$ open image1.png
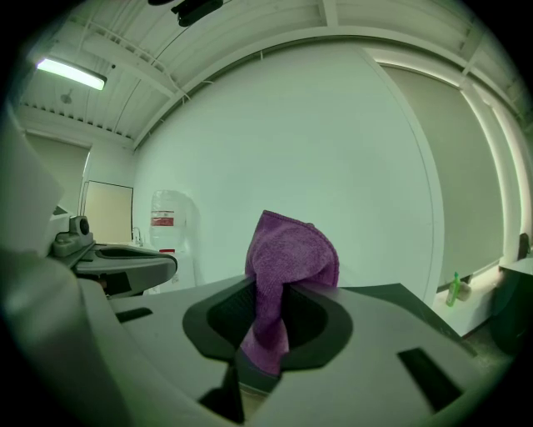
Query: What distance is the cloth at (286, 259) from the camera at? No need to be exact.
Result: 92 millimetres
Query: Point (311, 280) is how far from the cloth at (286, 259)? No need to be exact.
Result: 29 millimetres
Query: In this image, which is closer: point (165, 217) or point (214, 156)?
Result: point (165, 217)
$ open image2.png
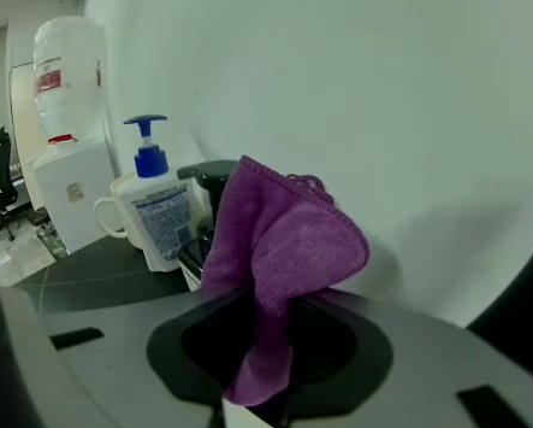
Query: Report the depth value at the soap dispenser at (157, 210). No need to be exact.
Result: 164 millimetres
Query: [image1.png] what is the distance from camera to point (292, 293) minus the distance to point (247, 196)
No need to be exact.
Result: -639 millimetres
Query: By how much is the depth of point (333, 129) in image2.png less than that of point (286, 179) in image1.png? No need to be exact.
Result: 547 millimetres
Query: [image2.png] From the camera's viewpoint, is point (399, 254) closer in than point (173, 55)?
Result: yes
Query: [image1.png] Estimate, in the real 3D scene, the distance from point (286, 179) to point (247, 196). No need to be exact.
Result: 241 millimetres
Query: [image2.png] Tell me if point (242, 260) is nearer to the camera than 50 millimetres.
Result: no
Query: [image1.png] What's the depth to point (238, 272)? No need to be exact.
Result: 720 millimetres
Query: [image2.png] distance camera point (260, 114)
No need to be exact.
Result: 120 millimetres
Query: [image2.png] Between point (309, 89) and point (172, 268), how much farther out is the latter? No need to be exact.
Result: 111 millimetres
